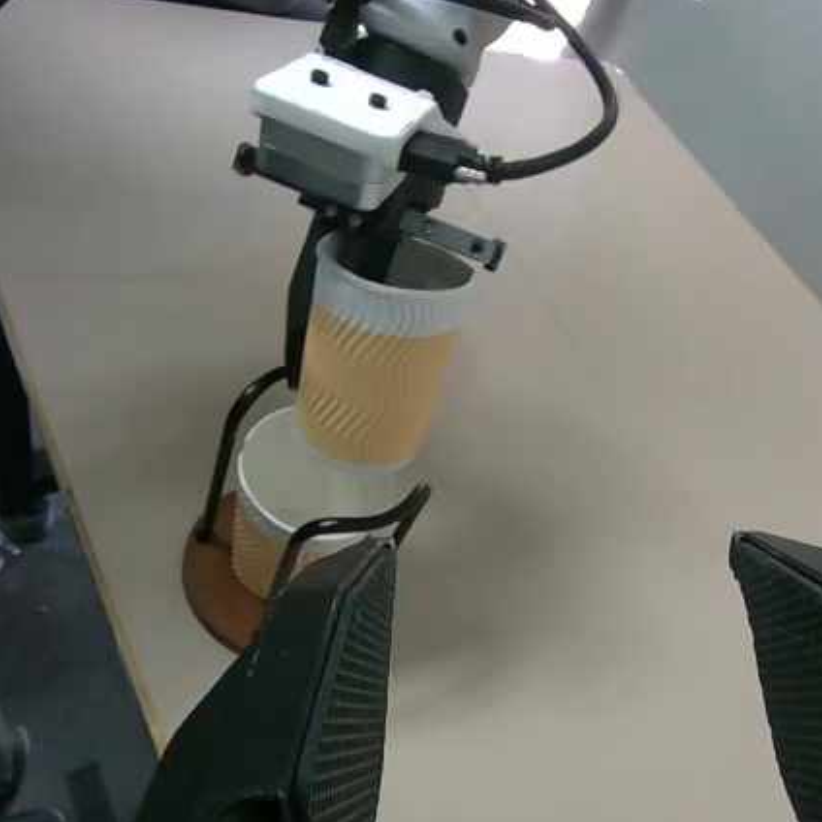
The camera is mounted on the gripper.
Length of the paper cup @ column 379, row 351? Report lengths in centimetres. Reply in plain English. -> Maybe 9.5 cm.
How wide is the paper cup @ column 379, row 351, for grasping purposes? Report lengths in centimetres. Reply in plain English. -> Around 5.8 cm, I'd say.
